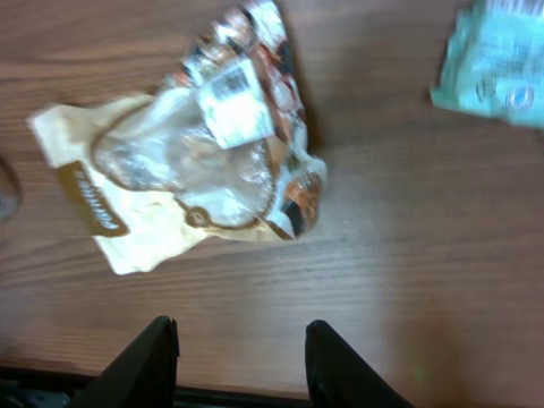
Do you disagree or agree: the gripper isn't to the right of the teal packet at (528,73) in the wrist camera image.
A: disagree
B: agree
B: agree

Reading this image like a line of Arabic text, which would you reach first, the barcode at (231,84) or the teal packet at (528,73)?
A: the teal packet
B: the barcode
A: the teal packet

